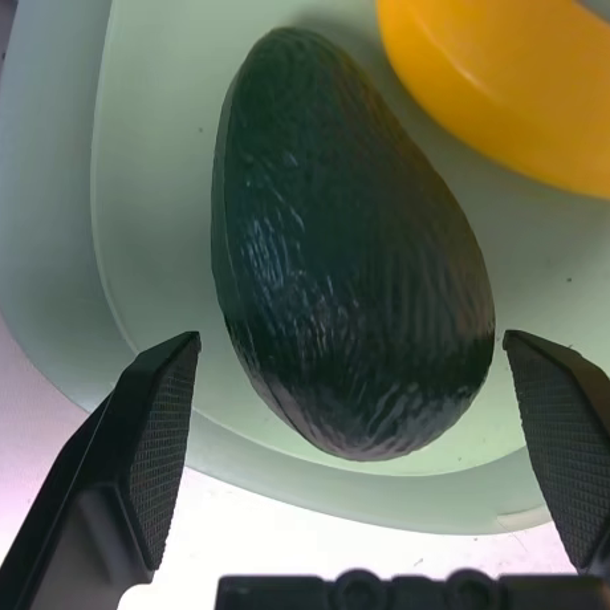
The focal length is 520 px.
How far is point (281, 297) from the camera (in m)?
0.100
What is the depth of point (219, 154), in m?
0.113
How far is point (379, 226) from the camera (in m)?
0.098
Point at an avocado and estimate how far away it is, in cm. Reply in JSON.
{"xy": [349, 240], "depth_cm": 9.7}
